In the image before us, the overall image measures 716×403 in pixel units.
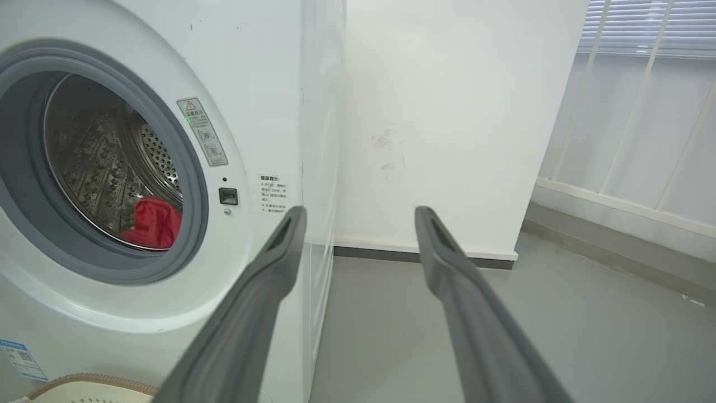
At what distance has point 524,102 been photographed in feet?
2.808

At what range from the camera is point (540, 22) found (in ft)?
2.537

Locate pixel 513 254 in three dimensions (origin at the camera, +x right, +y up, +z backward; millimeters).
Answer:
(590, -214, -1043)

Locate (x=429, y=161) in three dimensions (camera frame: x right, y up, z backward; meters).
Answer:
(0.242, 0.125, -0.936)

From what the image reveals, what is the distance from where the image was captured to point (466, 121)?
885 millimetres

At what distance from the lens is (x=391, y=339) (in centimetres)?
74.3

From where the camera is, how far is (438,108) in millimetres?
876

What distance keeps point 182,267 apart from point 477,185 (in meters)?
0.883

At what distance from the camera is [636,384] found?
65.1 centimetres

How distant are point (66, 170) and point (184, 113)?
374mm

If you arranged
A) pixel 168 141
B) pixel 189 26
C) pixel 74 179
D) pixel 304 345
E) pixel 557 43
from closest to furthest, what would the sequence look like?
pixel 189 26 < pixel 168 141 < pixel 304 345 < pixel 74 179 < pixel 557 43

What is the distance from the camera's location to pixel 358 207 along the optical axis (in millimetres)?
1011

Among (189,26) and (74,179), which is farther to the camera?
(74,179)

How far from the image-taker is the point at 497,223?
39.55 inches

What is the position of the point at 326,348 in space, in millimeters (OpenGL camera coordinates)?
(-78, -386, -708)

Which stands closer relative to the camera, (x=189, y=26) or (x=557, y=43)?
(x=189, y=26)

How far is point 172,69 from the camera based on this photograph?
0.987 feet

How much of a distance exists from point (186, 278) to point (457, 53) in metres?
0.877

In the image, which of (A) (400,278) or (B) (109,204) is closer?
(B) (109,204)

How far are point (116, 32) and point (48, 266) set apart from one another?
15.68 inches

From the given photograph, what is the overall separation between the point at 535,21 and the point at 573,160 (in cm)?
87.0

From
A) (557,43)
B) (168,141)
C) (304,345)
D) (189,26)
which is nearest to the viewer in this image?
(189,26)

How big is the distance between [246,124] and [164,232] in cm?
41.9
